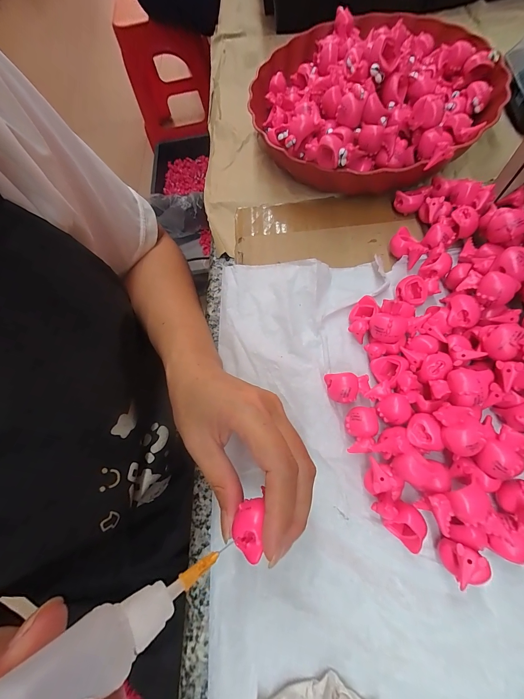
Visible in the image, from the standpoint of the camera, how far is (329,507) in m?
0.20

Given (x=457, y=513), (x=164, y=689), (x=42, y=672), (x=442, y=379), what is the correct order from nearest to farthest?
1. (x=42, y=672)
2. (x=457, y=513)
3. (x=442, y=379)
4. (x=164, y=689)

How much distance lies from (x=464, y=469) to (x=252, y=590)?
0.16 meters

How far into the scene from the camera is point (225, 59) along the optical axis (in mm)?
396

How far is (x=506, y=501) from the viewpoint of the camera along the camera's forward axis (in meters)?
0.17

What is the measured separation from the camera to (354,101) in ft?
0.76

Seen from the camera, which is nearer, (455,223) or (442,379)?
(442,379)

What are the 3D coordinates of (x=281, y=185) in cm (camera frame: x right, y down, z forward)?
(2.2, -18.2, 31.4)

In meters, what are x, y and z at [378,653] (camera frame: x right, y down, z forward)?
(0.069, 0.180, 0.167)

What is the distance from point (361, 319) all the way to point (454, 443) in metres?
0.11

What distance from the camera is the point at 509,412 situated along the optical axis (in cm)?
19.3

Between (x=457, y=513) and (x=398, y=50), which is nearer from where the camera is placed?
(x=457, y=513)

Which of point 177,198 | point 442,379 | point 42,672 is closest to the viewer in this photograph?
point 42,672

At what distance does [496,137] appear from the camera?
302mm

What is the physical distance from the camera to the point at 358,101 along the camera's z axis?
230mm

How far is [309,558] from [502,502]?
0.13 metres

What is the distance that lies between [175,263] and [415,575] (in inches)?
12.64

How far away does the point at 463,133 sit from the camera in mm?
240

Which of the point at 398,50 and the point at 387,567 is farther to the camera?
the point at 398,50

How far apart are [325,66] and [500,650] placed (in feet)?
1.57

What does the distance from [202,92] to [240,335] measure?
1.62m

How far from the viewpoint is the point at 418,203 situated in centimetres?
26.0

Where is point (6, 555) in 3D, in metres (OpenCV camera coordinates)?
(-0.144, 0.116, 0.159)
